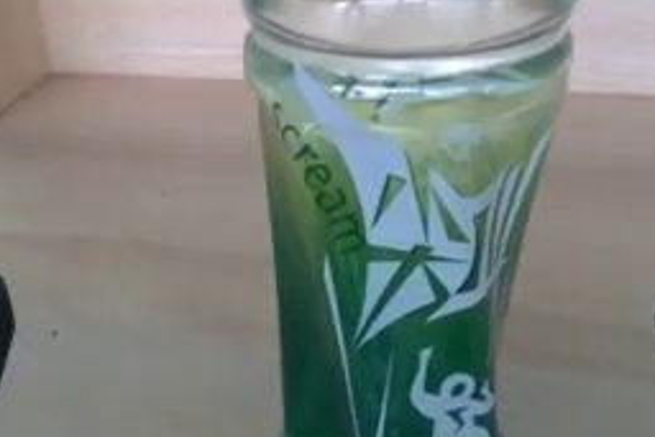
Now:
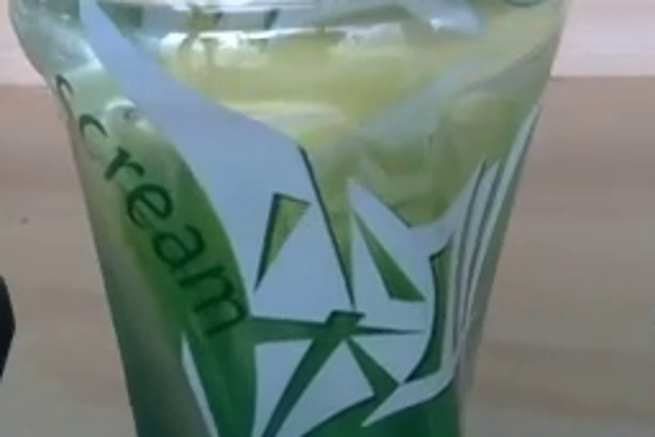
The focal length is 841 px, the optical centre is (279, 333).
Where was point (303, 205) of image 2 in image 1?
[403, 182]
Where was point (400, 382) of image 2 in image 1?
[452, 293]
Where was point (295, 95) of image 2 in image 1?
[404, 122]
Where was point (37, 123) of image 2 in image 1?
[171, 110]
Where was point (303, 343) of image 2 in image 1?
[396, 264]
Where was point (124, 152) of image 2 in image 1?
[307, 146]
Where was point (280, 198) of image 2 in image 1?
[390, 176]
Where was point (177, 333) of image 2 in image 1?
[323, 252]
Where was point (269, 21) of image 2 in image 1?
[393, 85]
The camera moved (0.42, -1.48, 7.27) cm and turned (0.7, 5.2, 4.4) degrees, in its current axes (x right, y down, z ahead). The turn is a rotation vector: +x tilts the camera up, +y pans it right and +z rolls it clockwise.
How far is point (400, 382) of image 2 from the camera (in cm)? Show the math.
Same point in image 1: (452, 293)
Lens distortion: small
With the camera's turn undone = (452, 293) rotated by (-0.7, -5.2, -4.4) degrees = (371, 294)
Parallax in y = 294 - 382 = -88 px
Pixels from centre = 294 - 333 = -39 px
Depth = (focal length * move down - pixels from centre * move ahead) / parallax = (841 * (-1.48) - (-39) * 7.27) / (-88) = (-1244.68 - (-283.53)) / (-88) = -961.15 / (-88) = 10.9 cm
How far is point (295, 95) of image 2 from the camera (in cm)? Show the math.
Same point in image 1: (404, 122)
Lens distortion: small
With the camera's turn undone = (404, 122) rotated by (-0.7, -5.2, -4.4) degrees = (311, 129)
Parallax in y = 129 - 95 = 34 px
Pixels from centre = 129 - 333 = -204 px
Depth = (focal length * move down - pixels from centre * move ahead) / parallax = (841 * (-1.48) - (-204) * 7.27) / 34 = (-1244.68 - (-1483.08)) / 34 = 238.4 / 34 = 7.0 cm
